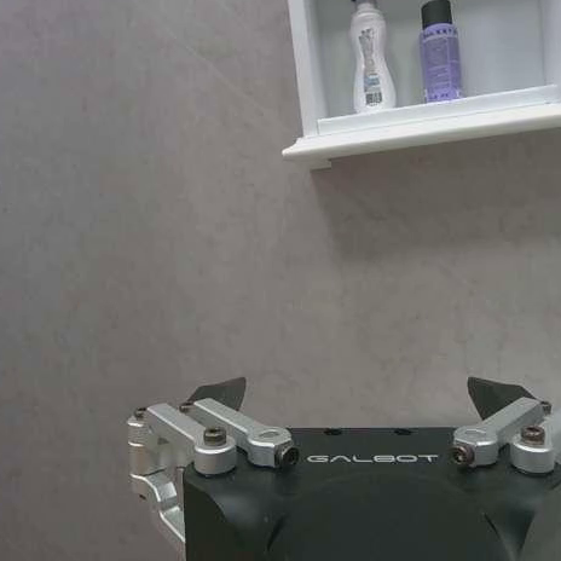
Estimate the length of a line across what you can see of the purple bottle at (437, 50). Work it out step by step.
Physical size ≈ 4.2 cm
Edges: (420, 51), (458, 49)
Size in pixels = √((458 − 420)² + (51 − 49)²) = 38 px
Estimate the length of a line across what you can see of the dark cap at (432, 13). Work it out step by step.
Physical size ≈ 3.2 cm
Edges: (422, 15), (450, 10)
Size in pixels = √((450 − 422)² + (15 − 10)²) = 28 px
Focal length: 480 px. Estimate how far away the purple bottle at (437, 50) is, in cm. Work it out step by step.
Distance from the camera = focal length × physical size ÷ size in pixels = 480 × 4.2 ÷ 38 = 53.1 cm
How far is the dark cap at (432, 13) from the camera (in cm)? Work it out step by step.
Distance from the camera = focal length × physical size ÷ size in pixels = 480 × 3.2 ÷ 28 = 54.9 cm
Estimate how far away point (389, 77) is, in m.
0.55
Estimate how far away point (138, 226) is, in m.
0.70
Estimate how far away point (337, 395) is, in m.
0.68
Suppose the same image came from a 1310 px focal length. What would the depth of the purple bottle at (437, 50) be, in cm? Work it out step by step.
Distance from the camera = focal length × physical size ÷ size in pixels = 1310 × 4.2 ÷ 38 = 144.8 cm
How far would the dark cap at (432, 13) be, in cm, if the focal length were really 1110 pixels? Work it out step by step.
Distance from the camera = focal length × physical size ÷ size in pixels = 1110 × 3.2 ÷ 28 = 126.9 cm
